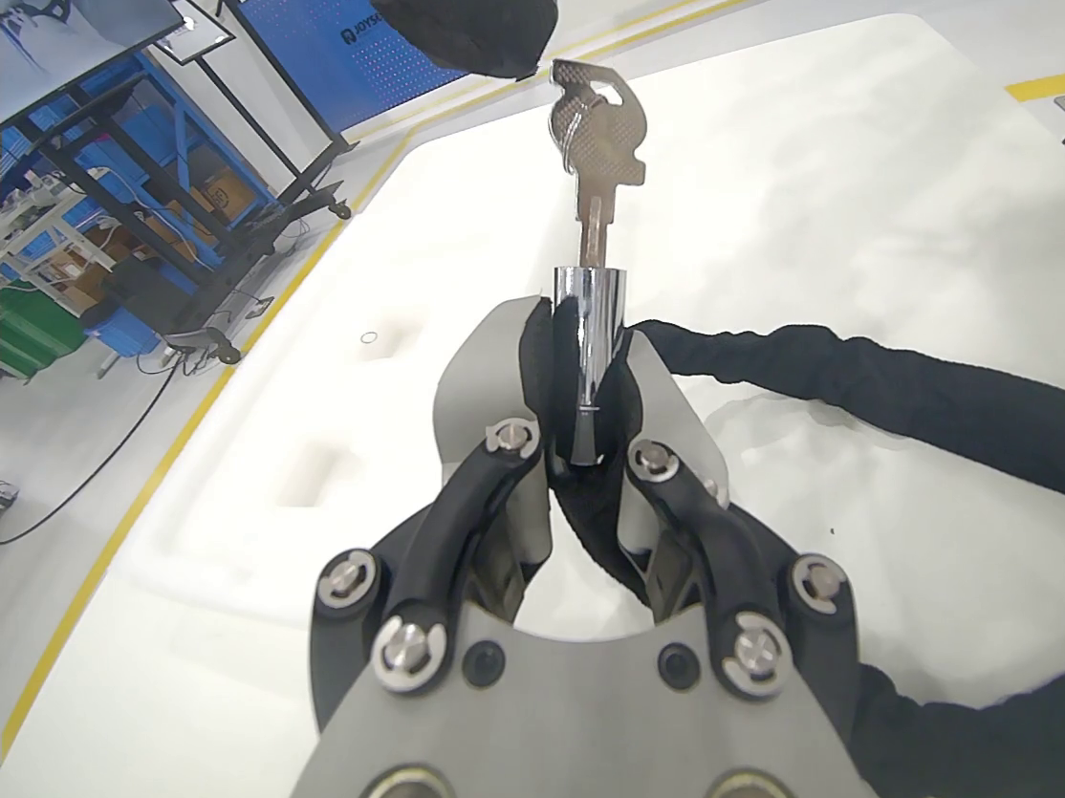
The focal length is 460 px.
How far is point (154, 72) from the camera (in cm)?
218.3
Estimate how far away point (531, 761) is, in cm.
4.9
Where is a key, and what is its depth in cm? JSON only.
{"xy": [601, 143], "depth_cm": 10.9}
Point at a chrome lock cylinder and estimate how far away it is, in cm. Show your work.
Location: (593, 384)
Endpoints: (589, 267), (589, 463)
Size in the image = 463 - 267 = 196 px
Physical size ≈ 4.7 cm
Distance from the camera = focal length × physical size / size in the image = 460 × 4.7 / 196 = 11.0 cm
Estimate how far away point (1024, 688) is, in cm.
11.8
